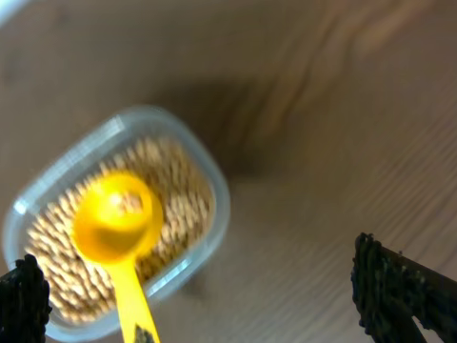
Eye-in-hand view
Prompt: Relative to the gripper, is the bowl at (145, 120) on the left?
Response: yes

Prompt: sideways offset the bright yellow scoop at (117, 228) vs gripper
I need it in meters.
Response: Roughly 0.053 m left.

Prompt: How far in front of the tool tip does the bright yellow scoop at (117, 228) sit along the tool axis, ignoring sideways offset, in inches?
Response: Roughly 4.5 in ahead of the tips.

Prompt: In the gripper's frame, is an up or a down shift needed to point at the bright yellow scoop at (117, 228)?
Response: Shift down.

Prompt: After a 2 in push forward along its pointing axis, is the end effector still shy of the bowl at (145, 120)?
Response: yes

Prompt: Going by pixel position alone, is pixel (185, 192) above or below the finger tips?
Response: In the shot, pixel (185, 192) is above the finger tips.

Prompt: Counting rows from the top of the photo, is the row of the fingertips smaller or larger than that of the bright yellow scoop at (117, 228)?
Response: The row number is larger for the fingertips.

